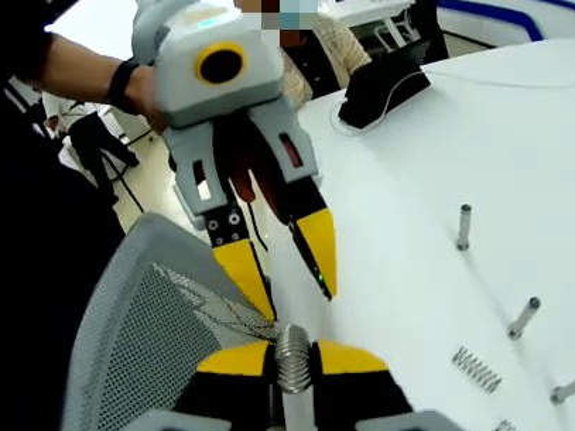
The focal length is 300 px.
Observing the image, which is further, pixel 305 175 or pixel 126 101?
pixel 126 101

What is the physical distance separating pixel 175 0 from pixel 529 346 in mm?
371

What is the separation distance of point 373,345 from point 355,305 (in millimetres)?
49

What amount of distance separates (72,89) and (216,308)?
28.1cm

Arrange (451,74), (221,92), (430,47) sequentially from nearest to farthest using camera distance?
1. (221,92)
2. (451,74)
3. (430,47)

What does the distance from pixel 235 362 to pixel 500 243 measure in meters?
0.304

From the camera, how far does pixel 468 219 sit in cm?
24.7

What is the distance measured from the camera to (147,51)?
0.136 metres

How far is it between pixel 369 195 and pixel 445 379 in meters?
0.255

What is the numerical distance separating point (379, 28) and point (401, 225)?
6.574 ft

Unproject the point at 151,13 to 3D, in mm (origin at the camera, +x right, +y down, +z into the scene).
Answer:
(-75, -109, 122)

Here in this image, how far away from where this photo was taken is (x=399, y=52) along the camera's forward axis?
444 millimetres

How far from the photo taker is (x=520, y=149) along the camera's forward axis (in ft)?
1.103

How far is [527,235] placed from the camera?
9.91 inches

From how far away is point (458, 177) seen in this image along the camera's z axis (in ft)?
1.151

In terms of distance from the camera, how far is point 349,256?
33.3cm

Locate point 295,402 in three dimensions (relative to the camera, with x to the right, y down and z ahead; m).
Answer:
(0.007, 0.172, 0.235)

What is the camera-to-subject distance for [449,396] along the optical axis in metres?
0.187

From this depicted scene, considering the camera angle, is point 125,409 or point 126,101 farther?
point 126,101

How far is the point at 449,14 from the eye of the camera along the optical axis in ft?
8.419

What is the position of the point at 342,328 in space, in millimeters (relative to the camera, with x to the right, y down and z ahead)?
(53, 111, 274)

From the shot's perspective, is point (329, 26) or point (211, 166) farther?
point (329, 26)

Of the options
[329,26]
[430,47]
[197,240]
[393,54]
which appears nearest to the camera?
[197,240]
